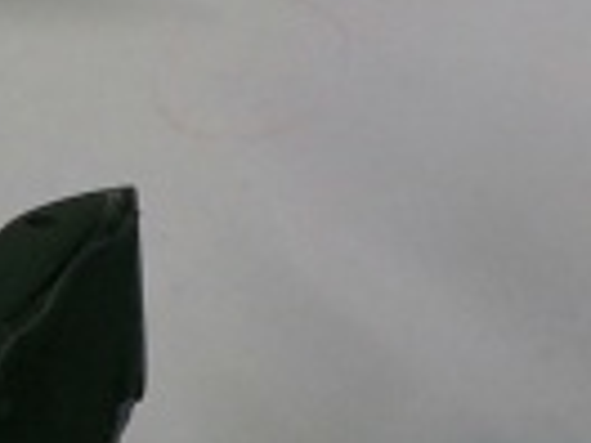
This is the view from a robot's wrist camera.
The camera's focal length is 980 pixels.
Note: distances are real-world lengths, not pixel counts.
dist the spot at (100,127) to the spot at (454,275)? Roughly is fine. About 8 cm
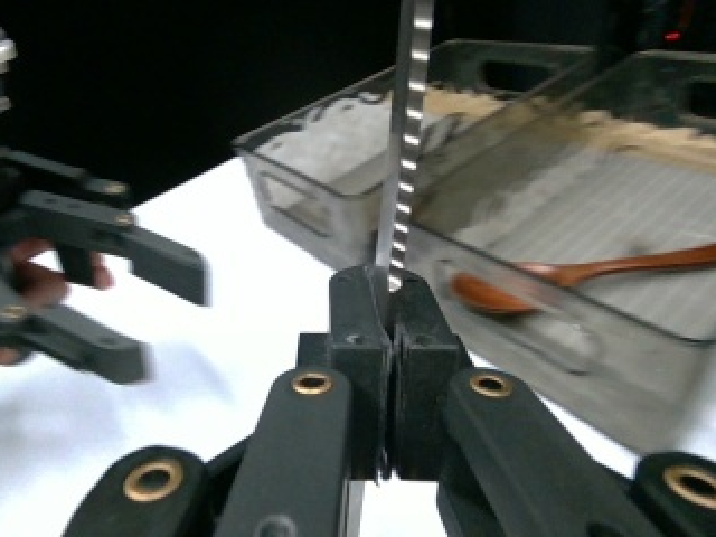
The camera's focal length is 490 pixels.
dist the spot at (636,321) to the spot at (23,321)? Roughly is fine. About 21 cm
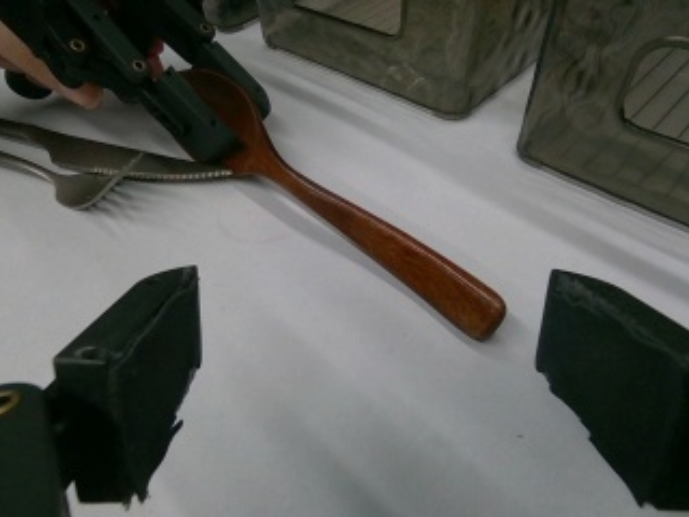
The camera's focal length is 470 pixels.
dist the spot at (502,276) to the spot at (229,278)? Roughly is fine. About 10 cm
